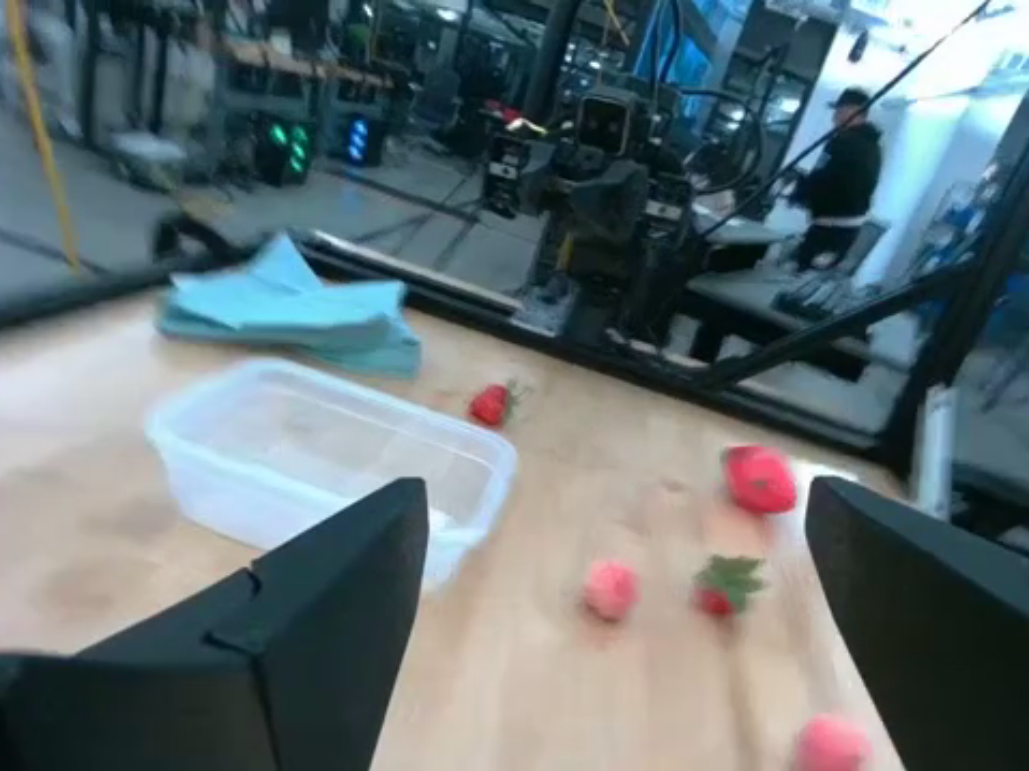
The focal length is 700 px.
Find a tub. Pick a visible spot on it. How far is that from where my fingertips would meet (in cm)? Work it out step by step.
Where the fingertips would meet: at (626, 514), depth ≈ 11.0 cm
Tub: at (321, 464), depth ≈ 42.9 cm
Ahead = object depth − fingertip depth = 42.9 − 11.0 = 31.9 cm
Right of the fingertips ≈ -15.9 cm
Down from the fingertips ≈ 2.6 cm
Distance = √(ahead² + right² + down²) = √(31.9² + (-15.9)² + 2.6²) = 35.7 cm
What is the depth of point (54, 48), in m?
3.37
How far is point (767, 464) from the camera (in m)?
0.56
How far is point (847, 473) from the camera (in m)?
0.71
